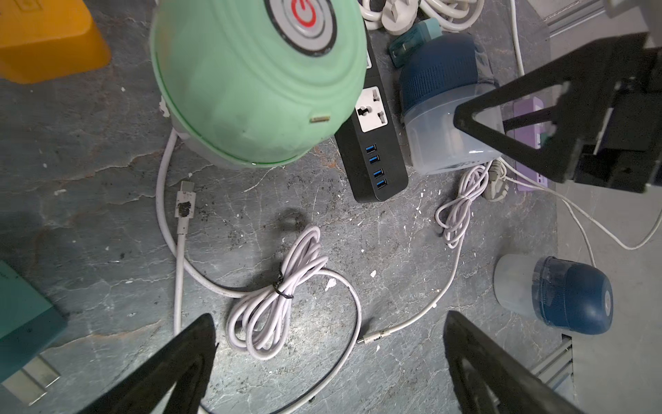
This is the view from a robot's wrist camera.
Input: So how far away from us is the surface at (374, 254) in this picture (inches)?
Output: About 9.5 in from the camera.
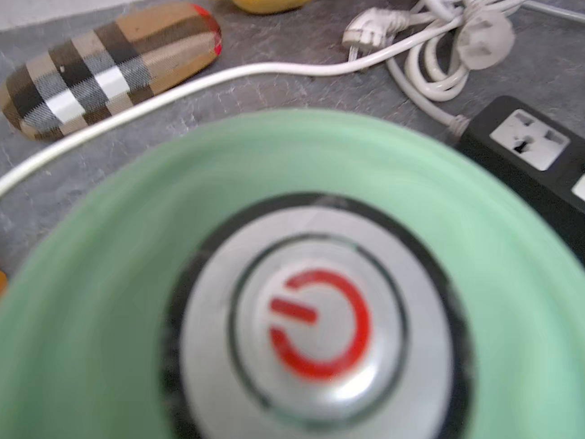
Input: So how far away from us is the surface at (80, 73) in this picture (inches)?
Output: About 8.3 in from the camera.
